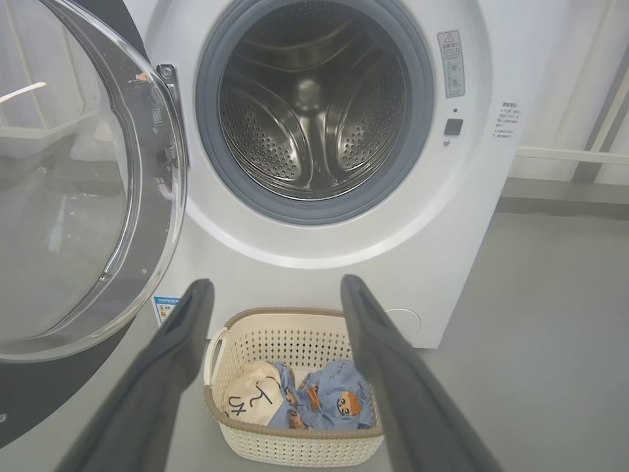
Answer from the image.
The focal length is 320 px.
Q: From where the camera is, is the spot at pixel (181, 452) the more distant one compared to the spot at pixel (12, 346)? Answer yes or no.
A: Yes.
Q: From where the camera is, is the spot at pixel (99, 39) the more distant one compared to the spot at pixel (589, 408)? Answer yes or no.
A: No.
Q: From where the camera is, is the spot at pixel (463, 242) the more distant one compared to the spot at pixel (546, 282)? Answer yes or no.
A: No.
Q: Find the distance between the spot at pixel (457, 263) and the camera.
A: 57 cm.
